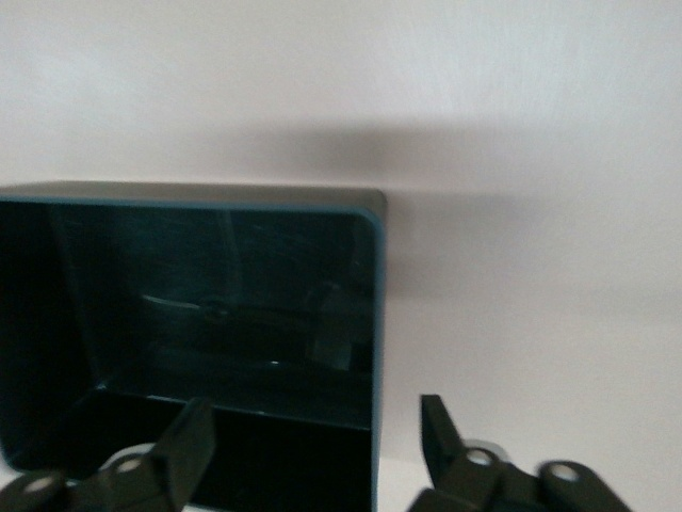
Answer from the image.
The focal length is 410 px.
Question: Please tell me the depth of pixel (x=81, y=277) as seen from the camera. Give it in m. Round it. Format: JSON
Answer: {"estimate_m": 0.40}

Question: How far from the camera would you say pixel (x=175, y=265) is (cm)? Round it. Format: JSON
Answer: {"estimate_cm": 37}

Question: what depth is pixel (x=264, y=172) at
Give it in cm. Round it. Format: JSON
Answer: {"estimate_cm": 33}

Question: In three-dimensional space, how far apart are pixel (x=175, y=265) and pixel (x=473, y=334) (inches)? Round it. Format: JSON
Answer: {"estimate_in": 10}

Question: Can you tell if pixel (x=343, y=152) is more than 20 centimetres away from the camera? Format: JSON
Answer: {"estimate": true}

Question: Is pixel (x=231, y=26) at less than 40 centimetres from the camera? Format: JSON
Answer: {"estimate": true}

